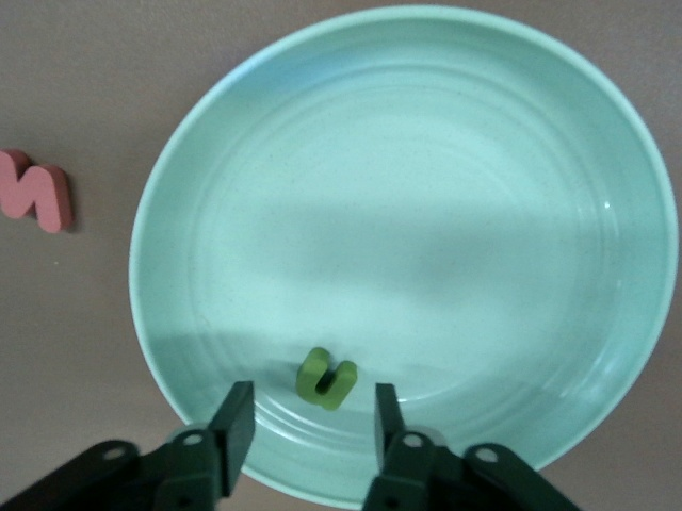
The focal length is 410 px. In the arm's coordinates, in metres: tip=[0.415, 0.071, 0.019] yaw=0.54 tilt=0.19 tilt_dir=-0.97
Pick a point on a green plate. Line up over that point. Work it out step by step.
Green plate: at (418, 192)
Spot straight below the gripper: (317, 386)
Gap right in the picture ≈ 0.040 m
Gap up in the picture ≈ 0.082 m
Picture right, in the arm's axes = (cos(yaw), sin(yaw)) = (cos(0.54), sin(0.54)) = (0.858, 0.514)
Picture up, in the arm's axes = (-sin(yaw), cos(yaw)) = (-0.514, 0.858)
Move = gap right × picture right + gap up × picture up = 0.040 × (0.858, 0.514) + 0.082 × (-0.514, 0.858) = (-0.008, 0.091) m
Goal = tip + move = (0.415, 0.071) + (-0.008, 0.091) = (0.407, 0.162) m
Length of the move = √((-0.008)² + 0.091²) = 0.091 m
Lined up to begin with (within 0.02 m)? 0.091 ≥ 0.02, so no
